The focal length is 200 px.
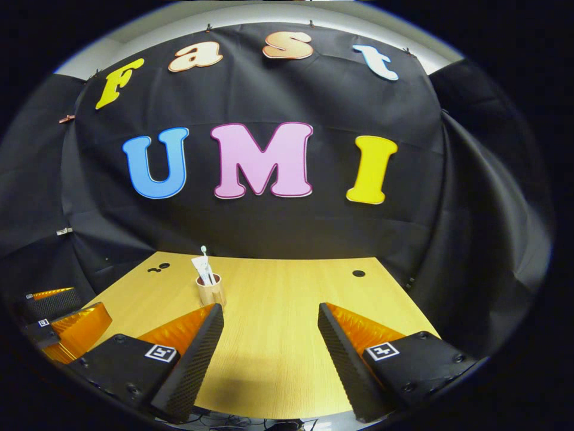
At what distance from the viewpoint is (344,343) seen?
0.268 feet

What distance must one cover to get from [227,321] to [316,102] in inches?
32.02

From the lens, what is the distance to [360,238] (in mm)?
753

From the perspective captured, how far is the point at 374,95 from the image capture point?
1.661ft

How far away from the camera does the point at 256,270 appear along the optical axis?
0.742m

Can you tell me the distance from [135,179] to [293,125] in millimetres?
634

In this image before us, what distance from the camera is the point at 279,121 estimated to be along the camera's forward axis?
1.794 feet

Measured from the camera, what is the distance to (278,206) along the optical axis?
676mm

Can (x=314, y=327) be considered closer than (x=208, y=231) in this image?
Yes

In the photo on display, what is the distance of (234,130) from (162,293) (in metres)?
0.692

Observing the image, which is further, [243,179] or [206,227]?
[206,227]

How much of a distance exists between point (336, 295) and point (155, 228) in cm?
78.4

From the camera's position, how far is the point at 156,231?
693 mm

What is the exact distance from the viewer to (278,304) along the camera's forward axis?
546 mm

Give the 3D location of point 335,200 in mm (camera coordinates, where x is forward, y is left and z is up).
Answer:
(680, -178, 63)

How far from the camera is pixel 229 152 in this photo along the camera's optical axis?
576mm

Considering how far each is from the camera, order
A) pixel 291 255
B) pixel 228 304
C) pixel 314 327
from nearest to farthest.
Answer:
1. pixel 314 327
2. pixel 228 304
3. pixel 291 255

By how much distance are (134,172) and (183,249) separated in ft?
1.485

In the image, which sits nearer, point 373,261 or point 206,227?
point 206,227

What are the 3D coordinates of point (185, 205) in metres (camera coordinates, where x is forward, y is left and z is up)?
(0.650, 0.379, 0.047)

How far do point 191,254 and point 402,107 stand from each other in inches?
45.66

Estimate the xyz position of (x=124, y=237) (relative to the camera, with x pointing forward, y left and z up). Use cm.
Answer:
(67.3, 77.9, -11.8)

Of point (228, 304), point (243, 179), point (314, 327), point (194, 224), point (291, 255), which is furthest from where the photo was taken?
point (291, 255)
